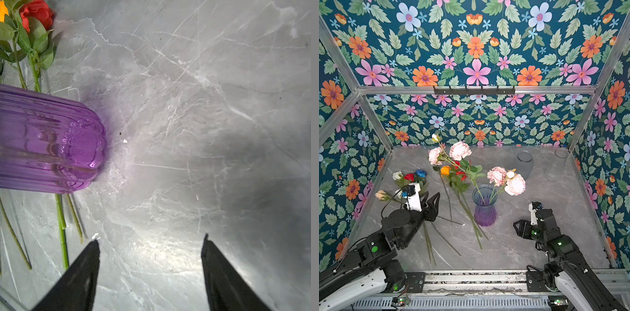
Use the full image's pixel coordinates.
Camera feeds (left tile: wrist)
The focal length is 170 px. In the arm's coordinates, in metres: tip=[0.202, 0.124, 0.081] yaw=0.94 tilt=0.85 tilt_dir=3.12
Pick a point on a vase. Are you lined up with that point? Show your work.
Vase: pixel (23, 140)
Going straight down, the gripper lands at: (191, 225)
Offset right in the picture ~ -0.118 m
Offset up in the picture ~ 0.070 m
Picture right, in the arm's axes = (cos(yaw), sin(yaw)) = (cos(0.94), sin(0.94)) = (0.590, 0.808)
Picture up, in the arm's axes = (-sin(yaw), cos(yaw)) = (-0.808, 0.590)
Move = offset right * picture right + offset up * picture up = -0.118 * (0.590, 0.808) + 0.070 * (-0.808, 0.590) = (-0.126, -0.054) m
New position = tip + move = (0.202, 0.124) + (-0.126, -0.054) = (0.076, 0.070) m
Length of the move = sqrt((-0.126)**2 + (-0.054)**2) = 0.137 m
Lined up (within 0.02 m)? 0.137 >= 0.02, so no
